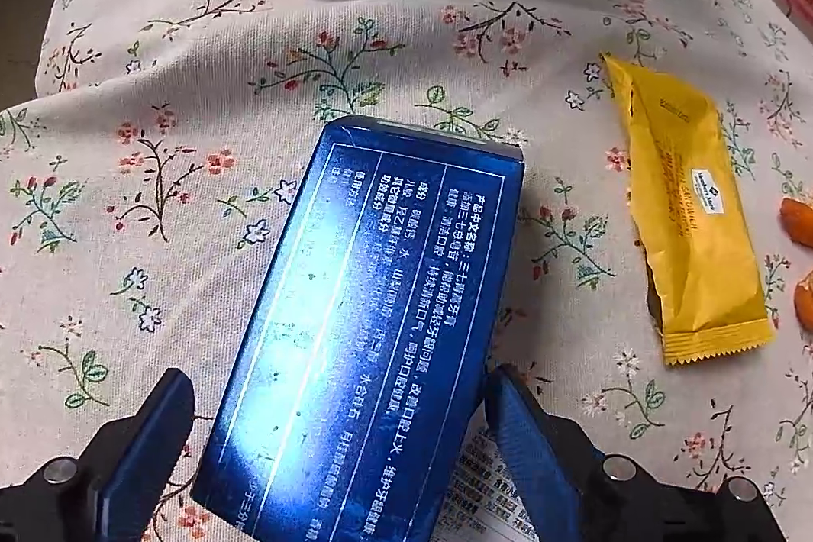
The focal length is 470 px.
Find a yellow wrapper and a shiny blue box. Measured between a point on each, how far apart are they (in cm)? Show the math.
Yellow wrapper: at (685, 195), depth ≈ 15.2 cm
Shiny blue box: at (350, 395), depth ≈ 10.7 cm
Offset in the image plane ≈ 14.9 cm
Depth offset = 15.2 - 10.7 = 4.5 cm
Total distance = sqrt(offset in the image plane^2 + depth offset^2) = sqrt(14.9^2 + 4.5^2) = 15.6 cm
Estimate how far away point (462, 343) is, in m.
0.10
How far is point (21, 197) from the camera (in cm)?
16.0
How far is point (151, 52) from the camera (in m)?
0.16
